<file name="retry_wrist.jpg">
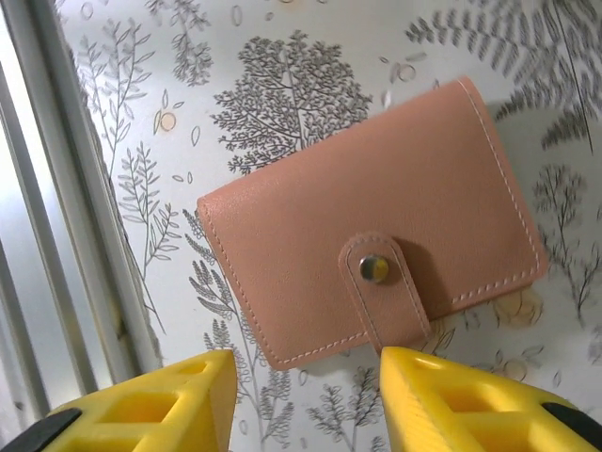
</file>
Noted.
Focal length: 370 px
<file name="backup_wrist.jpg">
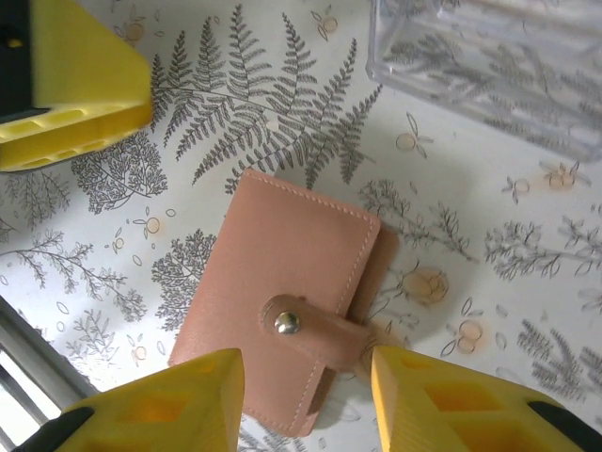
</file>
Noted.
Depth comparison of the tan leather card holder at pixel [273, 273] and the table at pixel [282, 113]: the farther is the table.
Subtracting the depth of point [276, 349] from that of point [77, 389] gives 5.9 cm.
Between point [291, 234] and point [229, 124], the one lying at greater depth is point [229, 124].
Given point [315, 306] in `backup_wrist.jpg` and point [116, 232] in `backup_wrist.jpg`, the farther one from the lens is point [116, 232] in `backup_wrist.jpg`.
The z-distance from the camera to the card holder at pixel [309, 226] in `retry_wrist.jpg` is 12.9 cm.
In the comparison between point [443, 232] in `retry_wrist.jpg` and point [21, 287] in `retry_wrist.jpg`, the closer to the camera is point [443, 232] in `retry_wrist.jpg`.
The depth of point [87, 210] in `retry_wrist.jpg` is 17.1 cm.
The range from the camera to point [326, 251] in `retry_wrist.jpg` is 12.9 cm.
